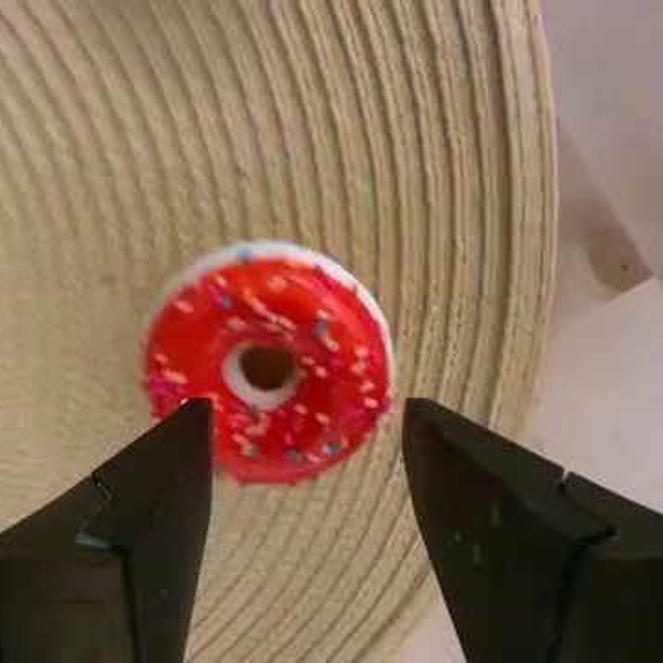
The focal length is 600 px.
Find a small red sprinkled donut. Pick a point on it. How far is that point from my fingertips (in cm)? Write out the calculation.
Where the fingertips would meet: at (321, 430), depth: about 10.9 cm
Small red sprinkled donut: at (269, 332), depth: about 11.2 cm
Forward = object depth - fingertip depth = 11.2 - 10.9 = 0.3 cm
Right of the fingertips: about -0.9 cm
Down from the fingertips: about -1.8 cm
Distance = sqrt(forward^2 + right^2 + down^2) = sqrt(0.3^2 + (-0.9)^2 + (-1.8)^2) = 2.0 cm
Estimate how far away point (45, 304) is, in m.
0.13
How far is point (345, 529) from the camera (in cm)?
13.8
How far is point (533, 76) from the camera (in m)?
0.11
